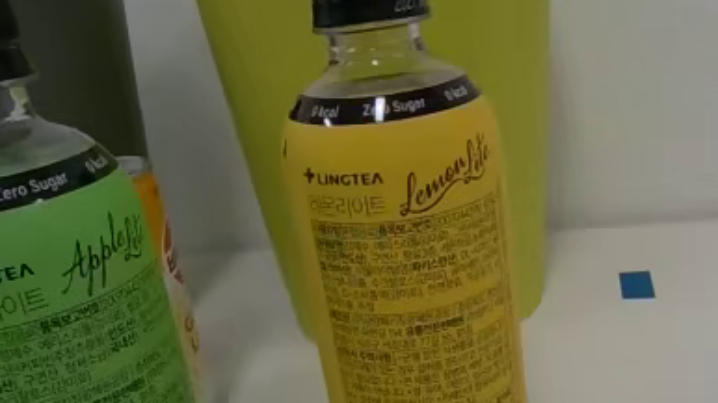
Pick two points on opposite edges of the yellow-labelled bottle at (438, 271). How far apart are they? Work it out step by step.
Real size ≈ 5.7 cm
Endpoints: (309, 286), (508, 264)
Size in pixels = √((508 - 309)² + (286 - 264)²) = 200 px
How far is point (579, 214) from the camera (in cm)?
55.2
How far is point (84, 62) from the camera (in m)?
0.36
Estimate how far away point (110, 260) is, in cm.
16.8
